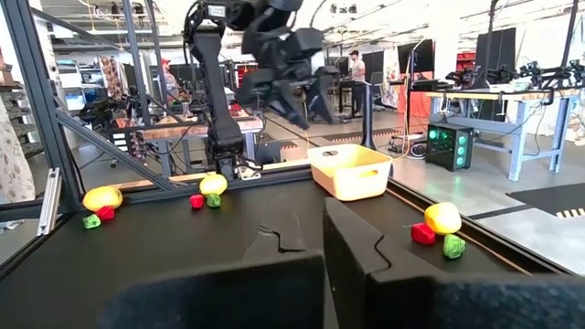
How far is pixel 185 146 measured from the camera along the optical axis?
2672 mm

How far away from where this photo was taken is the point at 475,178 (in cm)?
304.1

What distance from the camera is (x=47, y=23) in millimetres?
3803

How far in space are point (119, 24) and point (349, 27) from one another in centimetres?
332.3

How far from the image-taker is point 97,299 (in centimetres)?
37.8

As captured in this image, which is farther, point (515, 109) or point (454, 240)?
point (515, 109)

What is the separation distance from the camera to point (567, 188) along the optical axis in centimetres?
266.7

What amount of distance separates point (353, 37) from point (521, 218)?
3.55 m

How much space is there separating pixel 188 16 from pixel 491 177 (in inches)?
131.13

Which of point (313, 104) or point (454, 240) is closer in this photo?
point (454, 240)

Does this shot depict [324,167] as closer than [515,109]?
Yes

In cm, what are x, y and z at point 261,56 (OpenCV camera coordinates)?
(-4.8, -17.4, 48.0)

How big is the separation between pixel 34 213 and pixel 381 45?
497.8cm

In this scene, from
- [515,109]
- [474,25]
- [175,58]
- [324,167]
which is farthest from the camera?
[474,25]

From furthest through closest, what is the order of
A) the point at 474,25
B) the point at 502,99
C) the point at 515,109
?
the point at 474,25, the point at 515,109, the point at 502,99

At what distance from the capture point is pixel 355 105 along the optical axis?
471.1 centimetres

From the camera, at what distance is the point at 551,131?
128.09 inches

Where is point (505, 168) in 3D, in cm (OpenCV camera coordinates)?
(234.8, 5.9, 323.5)

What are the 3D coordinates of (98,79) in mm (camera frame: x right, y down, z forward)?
(-2692, -1160, 4096)

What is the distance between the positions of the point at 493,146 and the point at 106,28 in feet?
16.70

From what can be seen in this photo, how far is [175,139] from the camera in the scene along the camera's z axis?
1902 mm

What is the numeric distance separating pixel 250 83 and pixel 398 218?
1.170 feet

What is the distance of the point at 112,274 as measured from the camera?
0.43 meters
